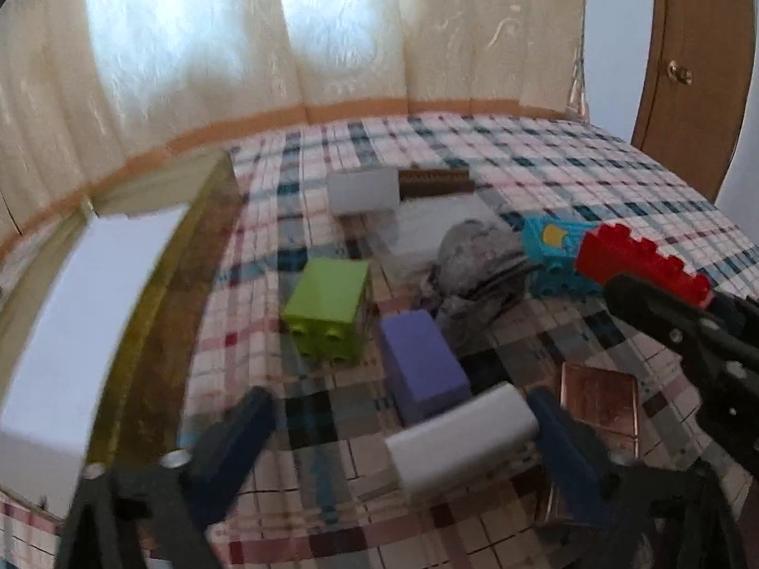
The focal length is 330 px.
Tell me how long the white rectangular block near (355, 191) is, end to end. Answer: That's around 4.0 cm.
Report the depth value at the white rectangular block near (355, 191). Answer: Approximately 17.5 cm.
